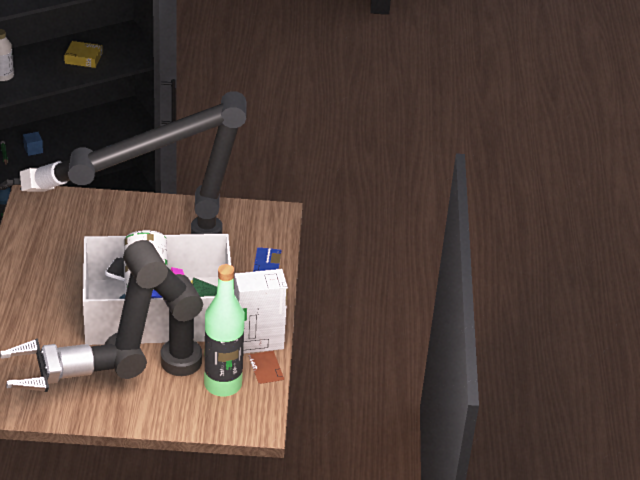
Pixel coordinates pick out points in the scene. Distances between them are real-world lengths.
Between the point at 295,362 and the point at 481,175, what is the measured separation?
101.4cm

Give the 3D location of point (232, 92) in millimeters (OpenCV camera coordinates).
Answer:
(-182, -307, 3249)

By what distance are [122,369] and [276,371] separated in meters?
0.327

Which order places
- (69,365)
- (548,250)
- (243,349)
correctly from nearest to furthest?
(69,365) < (243,349) < (548,250)

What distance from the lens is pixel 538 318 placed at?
4.287m

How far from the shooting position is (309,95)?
16.545 ft

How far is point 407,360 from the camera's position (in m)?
4.130

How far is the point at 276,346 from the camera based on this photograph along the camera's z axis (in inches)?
125.69

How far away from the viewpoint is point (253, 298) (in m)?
3.093

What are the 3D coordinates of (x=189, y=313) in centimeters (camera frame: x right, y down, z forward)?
(-25.3, 14.3, 302.7)

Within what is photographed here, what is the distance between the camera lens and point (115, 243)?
10.721ft

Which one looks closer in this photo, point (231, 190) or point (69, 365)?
point (69, 365)

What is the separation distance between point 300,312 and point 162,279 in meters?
1.340

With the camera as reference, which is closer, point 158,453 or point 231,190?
point 158,453

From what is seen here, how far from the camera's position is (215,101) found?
4987mm

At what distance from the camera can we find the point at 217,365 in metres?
3.037

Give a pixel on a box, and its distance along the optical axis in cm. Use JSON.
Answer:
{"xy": [262, 309], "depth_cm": 311.7}

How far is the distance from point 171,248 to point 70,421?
46.5cm
